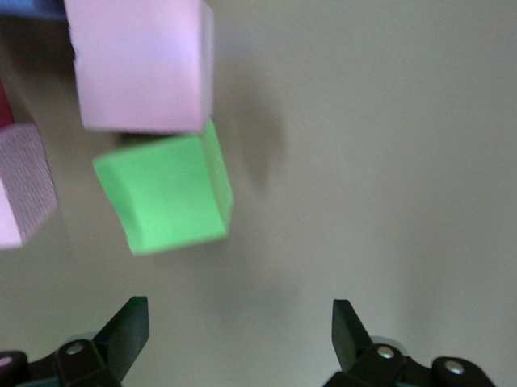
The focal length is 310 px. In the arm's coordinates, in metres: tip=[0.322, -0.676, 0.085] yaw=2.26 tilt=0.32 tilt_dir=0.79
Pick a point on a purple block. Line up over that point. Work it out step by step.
Purple block: pixel (27, 195)
Going straight down, the gripper lands at: (243, 228)
Error right in the image ≈ -0.133 m
Error up in the image ≈ 0.048 m
Image right, in the arm's axes = (cos(yaw), sin(yaw)) = (cos(2.26), sin(2.26)) = (-0.636, 0.772)
Image up, in the arm's axes = (-sin(yaw), cos(yaw)) = (-0.772, -0.636)
Move = error right · image right + error up · image up = -0.133 · (-0.636, 0.772) + 0.048 · (-0.772, -0.636) = (0.048, -0.133) m
Target = tip + move = (0.322, -0.676) + (0.048, -0.133) = (0.370, -0.809) m
Distance to move = √(0.048² + (-0.133)²) = 0.141 m
Lined up already (within 0.02 m)? 0.141 ≥ 0.02, so no
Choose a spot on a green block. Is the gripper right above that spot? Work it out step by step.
Green block: pixel (167, 189)
Going straight down, the gripper lands at: (243, 228)
Error right in the image ≈ -0.038 m
Error up in the image ≈ 0.059 m
Image right, in the arm's axes = (cos(yaw), sin(yaw)) = (cos(2.26), sin(2.26)) = (-0.636, 0.772)
Image up, in the arm's axes = (-sin(yaw), cos(yaw)) = (-0.772, -0.636)
Move = error right · image right + error up · image up = -0.038 · (-0.636, 0.772) + 0.059 · (-0.772, -0.636) = (-0.021, -0.067) m
Target = tip + move = (0.322, -0.676) + (-0.021, -0.067) = (0.301, -0.743) m
Distance to move = √((-0.021)² + (-0.067)²) = 0.070 m
Lined up (within 0.02 m)? 0.070 ≥ 0.02, so no
